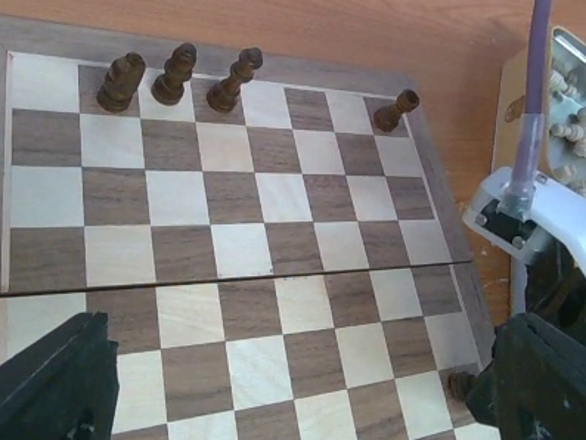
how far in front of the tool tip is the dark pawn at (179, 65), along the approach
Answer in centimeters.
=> 20.7
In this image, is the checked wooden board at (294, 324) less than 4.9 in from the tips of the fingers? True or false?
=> False.
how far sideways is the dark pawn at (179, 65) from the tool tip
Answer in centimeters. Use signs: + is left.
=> 6.3
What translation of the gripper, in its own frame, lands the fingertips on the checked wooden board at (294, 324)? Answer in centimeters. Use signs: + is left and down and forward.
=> [0.5, 13.4, 15.3]
